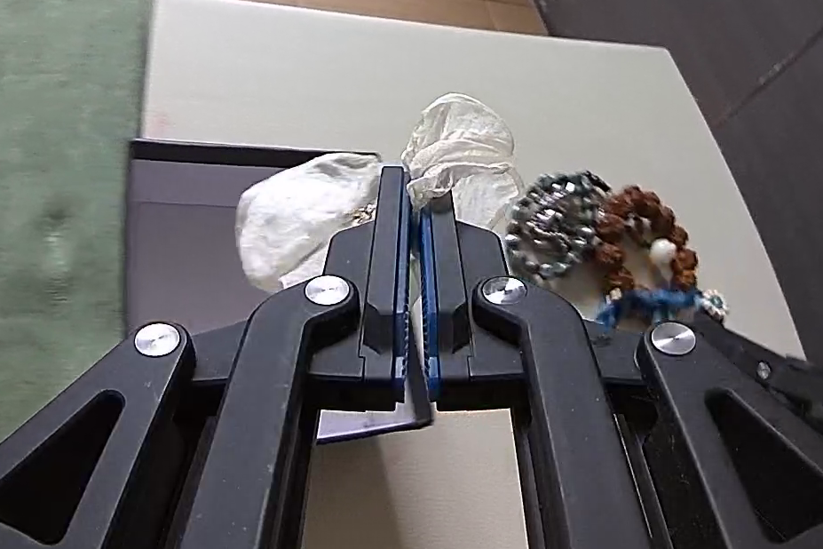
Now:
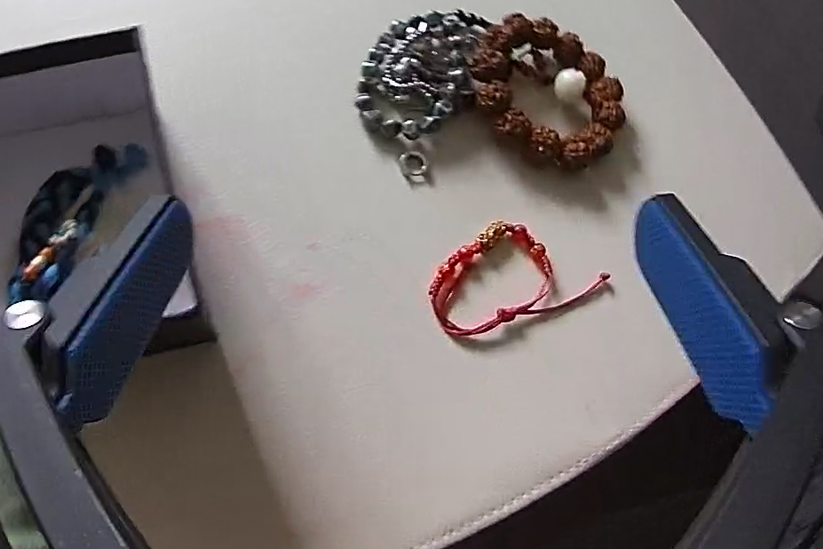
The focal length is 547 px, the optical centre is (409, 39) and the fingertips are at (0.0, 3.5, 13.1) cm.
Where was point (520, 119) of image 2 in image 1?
[628, 277]
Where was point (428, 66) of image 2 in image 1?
[567, 220]
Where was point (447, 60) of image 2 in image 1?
[582, 218]
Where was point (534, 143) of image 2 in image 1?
[637, 300]
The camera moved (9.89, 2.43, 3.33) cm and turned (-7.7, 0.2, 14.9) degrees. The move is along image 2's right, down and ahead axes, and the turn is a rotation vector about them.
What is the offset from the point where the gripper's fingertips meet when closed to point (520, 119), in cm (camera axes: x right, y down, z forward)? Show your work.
In image 1: (628, 277)
Lens distortion: too large to triangulate
Depth: about 25.8 cm
Right of the camera = (x - centre x) * depth / focal length = (520 - 409) * 25.8 / 547 = 5.2 cm
Down from the camera = (y - centre y) * depth / focal length = (119 - 39) * 25.8 / 547 = 3.8 cm
From the fingertips = (right, down, depth) - fingertips = (5.2, 3.8, 25.8) - (0.0, 3.5, 13.1) = (5.2, 0.3, 12.7) cm
Between the fingers? no
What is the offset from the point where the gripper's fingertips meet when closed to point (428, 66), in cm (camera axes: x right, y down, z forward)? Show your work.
In image 1: (567, 220)
Lens distortion: too large to triangulate
Depth: about 27.1 cm
Right of the camera = (x - centre x) * depth / focal length = (428 - 409) * 27.1 / 547 = 0.9 cm
Down from the camera = (y - centre y) * depth / focal length = (66 - 39) * 27.1 / 547 = 1.3 cm
From the fingertips = (right, down, depth) - fingertips = (0.9, 1.3, 27.1) - (0.0, 3.5, 13.1) = (0.9, -2.2, 14.0) cm
Between the fingers? no
